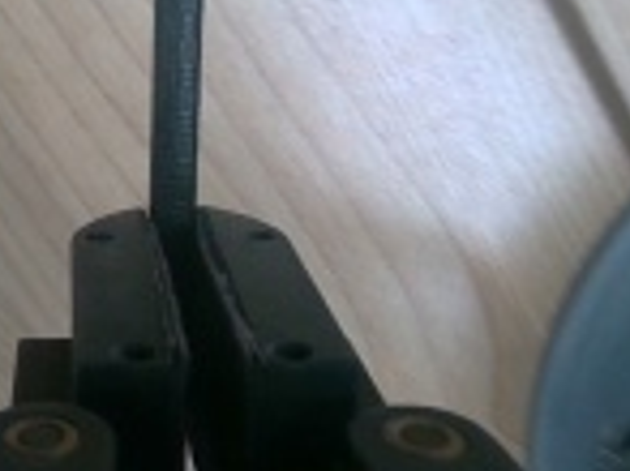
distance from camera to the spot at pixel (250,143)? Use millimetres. Close to 194mm.
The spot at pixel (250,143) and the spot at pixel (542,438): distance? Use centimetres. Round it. Looks like 9cm.
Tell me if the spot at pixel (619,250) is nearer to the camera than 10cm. No
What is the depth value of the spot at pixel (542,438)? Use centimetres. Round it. Close to 22cm.
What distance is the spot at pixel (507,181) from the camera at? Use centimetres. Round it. Approximately 21cm.
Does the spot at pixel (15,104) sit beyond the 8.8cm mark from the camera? Yes
